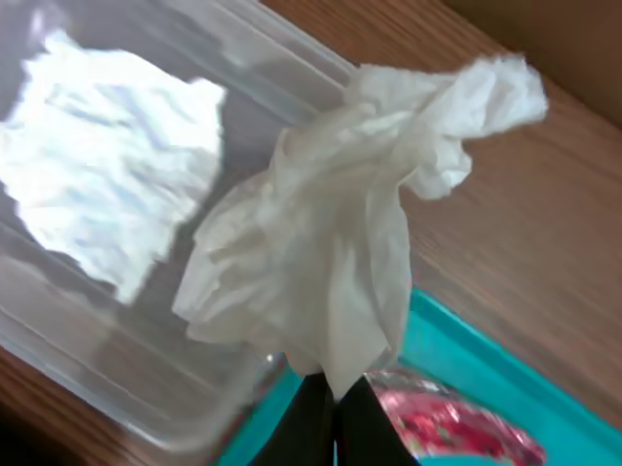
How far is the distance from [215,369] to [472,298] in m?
0.180

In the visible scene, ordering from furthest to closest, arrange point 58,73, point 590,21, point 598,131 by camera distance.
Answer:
point 598,131 → point 58,73 → point 590,21

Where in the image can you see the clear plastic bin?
(78, 338)

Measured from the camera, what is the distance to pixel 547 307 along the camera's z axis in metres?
0.282

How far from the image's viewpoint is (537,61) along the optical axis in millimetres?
293

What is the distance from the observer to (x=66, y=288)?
29.0 centimetres

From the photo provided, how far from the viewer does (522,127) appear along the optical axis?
295 mm

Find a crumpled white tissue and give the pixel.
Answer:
(336,246)

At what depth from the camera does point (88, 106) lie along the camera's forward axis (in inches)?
10.42

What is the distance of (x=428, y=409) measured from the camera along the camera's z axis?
249 millimetres

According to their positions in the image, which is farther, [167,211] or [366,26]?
[366,26]

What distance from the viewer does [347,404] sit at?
0.237ft

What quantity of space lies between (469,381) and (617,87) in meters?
0.219

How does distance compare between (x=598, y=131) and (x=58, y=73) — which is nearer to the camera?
(x=58, y=73)

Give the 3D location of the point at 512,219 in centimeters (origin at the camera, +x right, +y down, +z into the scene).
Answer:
(14.2, -1.0, 28.8)

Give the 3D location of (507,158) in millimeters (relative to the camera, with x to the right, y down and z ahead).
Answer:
(140, -53, 292)

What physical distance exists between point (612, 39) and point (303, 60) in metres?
0.194

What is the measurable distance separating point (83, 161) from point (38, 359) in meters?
0.135

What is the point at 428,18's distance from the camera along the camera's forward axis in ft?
0.997
